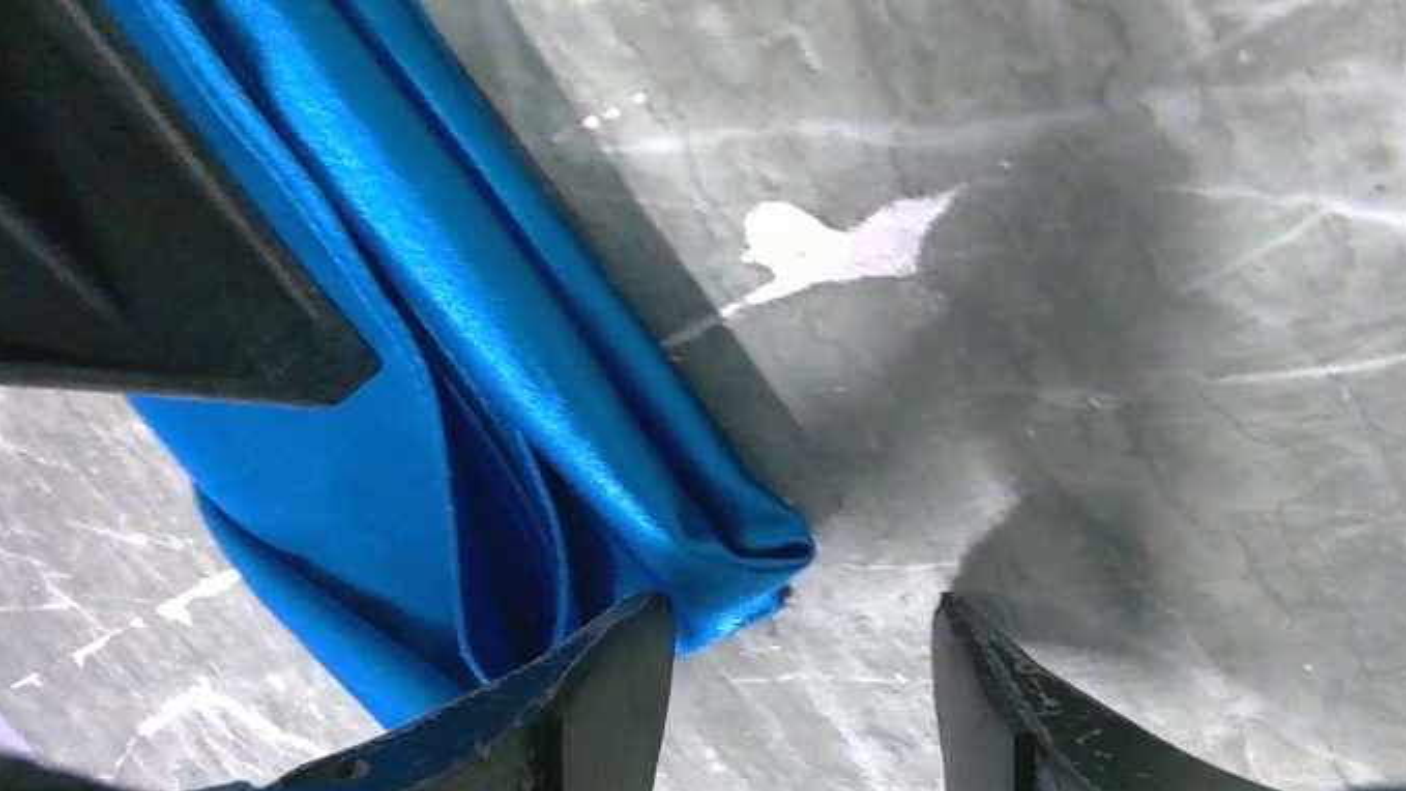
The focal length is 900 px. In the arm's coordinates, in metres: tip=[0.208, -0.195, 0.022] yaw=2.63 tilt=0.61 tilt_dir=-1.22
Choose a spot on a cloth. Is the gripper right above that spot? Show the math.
Cloth: pixel (440, 516)
Going straight down, the gripper lands at: (836, 570)
Offset right in the picture: about -0.086 m
Offset up in the picture: about -0.006 m (as if seen from straight overhead; perspective puts the point's pixel above the landing spot)
Picture right, in the arm's axes = (cos(yaw), sin(yaw)) = (cos(2.63), sin(2.63)) = (-0.872, 0.490)
Picture up, in the arm's axes = (-sin(yaw), cos(yaw)) = (-0.490, -0.872)
Move = offset right * picture right + offset up * picture up = -0.086 * (-0.872, 0.490) + (-0.006) * (-0.490, -0.872) = (0.078, -0.037) m
New position = tip + move = (0.208, -0.195) + (0.078, -0.037) = (0.286, -0.232) m
Length of the move = sqrt(0.078^2 + (-0.037)^2) = 0.086 m
Lined up (within 0.02 m)? 0.086 >= 0.02, so no
